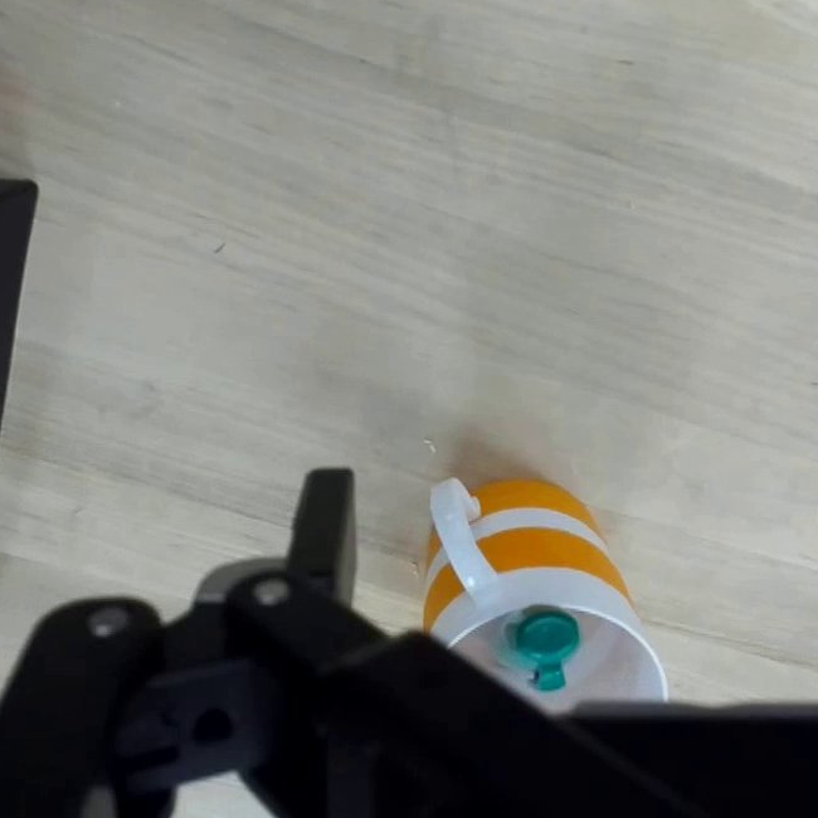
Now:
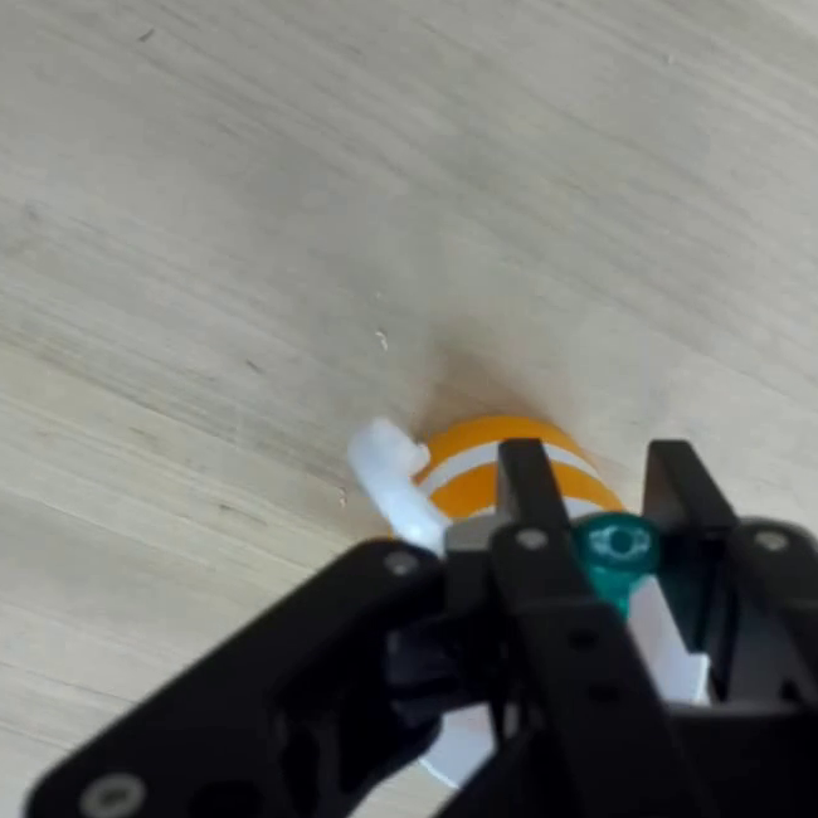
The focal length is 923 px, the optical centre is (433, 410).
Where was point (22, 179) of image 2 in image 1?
[140, 363]
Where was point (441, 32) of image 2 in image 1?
[444, 211]
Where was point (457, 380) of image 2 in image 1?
[495, 469]
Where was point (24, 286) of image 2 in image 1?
[150, 440]
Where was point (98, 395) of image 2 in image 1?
[215, 513]
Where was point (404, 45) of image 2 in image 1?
[417, 225]
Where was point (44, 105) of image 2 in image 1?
[150, 308]
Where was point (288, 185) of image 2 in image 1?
[341, 340]
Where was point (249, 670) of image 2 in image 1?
on the gripper
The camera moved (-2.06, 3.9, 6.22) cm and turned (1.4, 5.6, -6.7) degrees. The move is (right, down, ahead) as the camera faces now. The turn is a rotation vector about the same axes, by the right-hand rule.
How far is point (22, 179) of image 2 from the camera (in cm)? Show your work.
In image 1: (140, 363)
Lens distortion: small
Corrected for the turn = (140, 363) rotated by (-1.4, -5.6, 6.7) degrees = (44, 344)
Disparity in y = 344 − 179 = 165 px
Pixels from centre = 344 − 410 = -66 px
Depth = (focal length × move down − pixels from centre × move ahead) / disparity = (923 × 3.9 − (-66) × 6.22) / 165 = (3599.7 − (-410.52)) / 165 = 4010.22 / 165 = 24.3 cm
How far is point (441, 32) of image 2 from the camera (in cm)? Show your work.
In image 1: (444, 211)
Lens distortion: small
Corrected for the turn = (444, 211) rotated by (-1.4, -5.6, 6.7) degrees = (376, 231)
Disparity in y = 231 − 32 = 199 px
Pixels from centre = 231 − 410 = -179 px
Depth = (focal length × move down − pixels from centre × move ahead) / disparity = (923 × 3.9 − (-179) × 6.22) / 199 = (3599.7 − (-1113.38)) / 199 = 4713.08 / 199 = 23.7 cm
